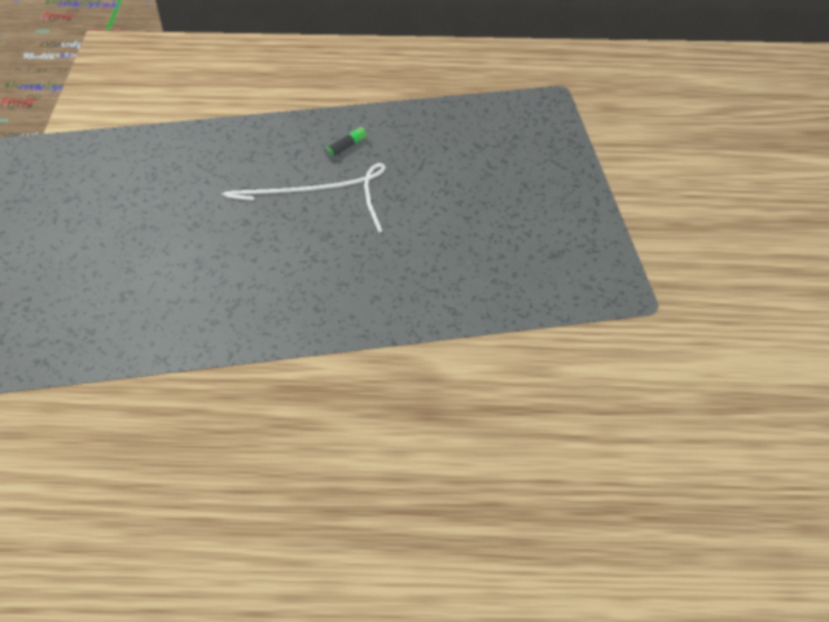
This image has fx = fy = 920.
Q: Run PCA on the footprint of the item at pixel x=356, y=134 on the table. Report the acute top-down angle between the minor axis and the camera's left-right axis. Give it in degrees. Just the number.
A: 46
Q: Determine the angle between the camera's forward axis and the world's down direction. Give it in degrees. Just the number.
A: 39
